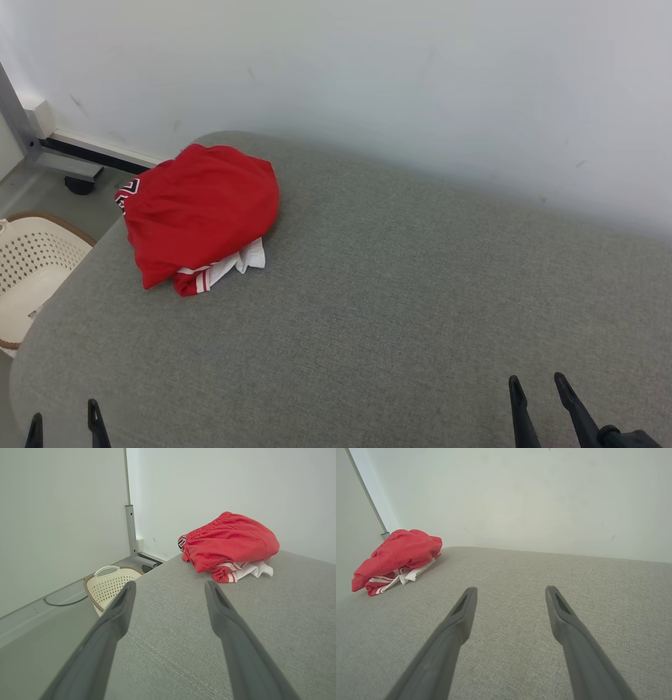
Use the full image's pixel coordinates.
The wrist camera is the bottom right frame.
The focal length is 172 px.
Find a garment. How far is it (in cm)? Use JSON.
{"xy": [398, 556], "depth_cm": 38.0}
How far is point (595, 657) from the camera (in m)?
0.064
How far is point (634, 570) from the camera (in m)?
0.310
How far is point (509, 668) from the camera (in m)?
0.190
